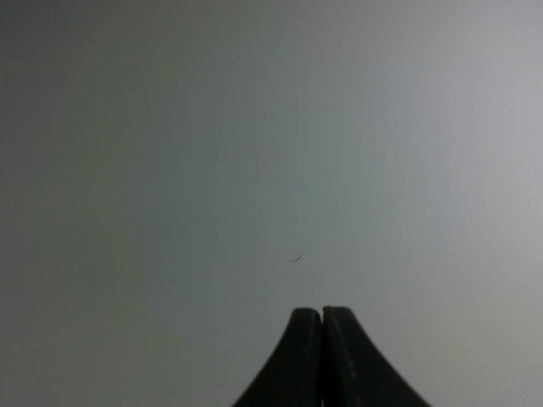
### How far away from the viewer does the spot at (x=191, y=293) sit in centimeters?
That's 33.2 cm.

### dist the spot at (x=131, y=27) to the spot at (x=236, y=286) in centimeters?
~19.0 cm

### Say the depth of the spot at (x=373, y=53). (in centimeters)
Roughly 38.4 cm from the viewpoint.

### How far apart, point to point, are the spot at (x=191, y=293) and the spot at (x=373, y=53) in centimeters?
I'd say 22.0 cm.

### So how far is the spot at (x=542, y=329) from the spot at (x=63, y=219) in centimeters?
About 33.6 cm apart.

